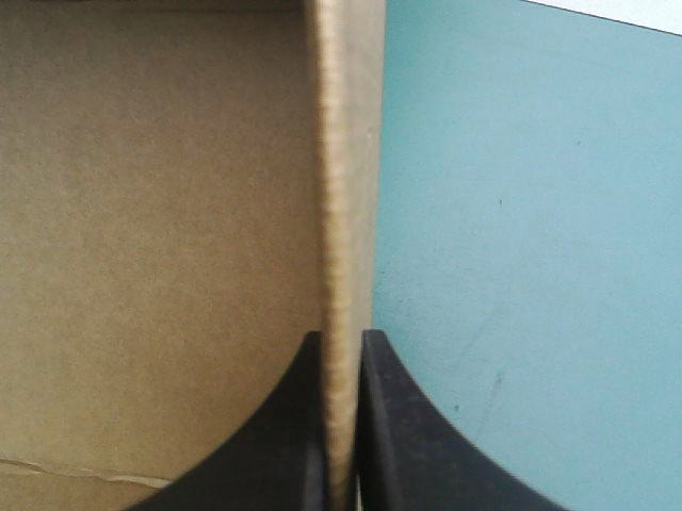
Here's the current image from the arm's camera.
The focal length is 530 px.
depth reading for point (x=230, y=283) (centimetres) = 17
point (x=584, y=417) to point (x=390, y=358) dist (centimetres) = 35
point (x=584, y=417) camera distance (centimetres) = 39
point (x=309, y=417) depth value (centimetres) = 8
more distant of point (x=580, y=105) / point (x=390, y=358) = point (x=580, y=105)
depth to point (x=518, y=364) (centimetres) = 40
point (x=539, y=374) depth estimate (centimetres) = 40
